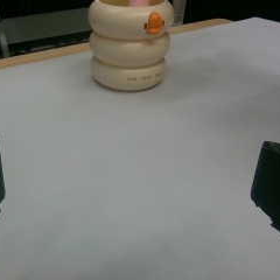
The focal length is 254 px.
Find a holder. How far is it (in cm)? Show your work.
Pixel: (131, 49)
Edges: (90, 45), (168, 45)
Size in pixels = 168 - 90 = 78 px
Actual size ≈ 9.4 cm
Distance from the camera = focal length * actual size / size in pixels = 254 * 9.4 / 78 = 30.6 cm
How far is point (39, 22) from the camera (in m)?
1.587
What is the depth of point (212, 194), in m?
0.199
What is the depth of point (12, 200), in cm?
19.7
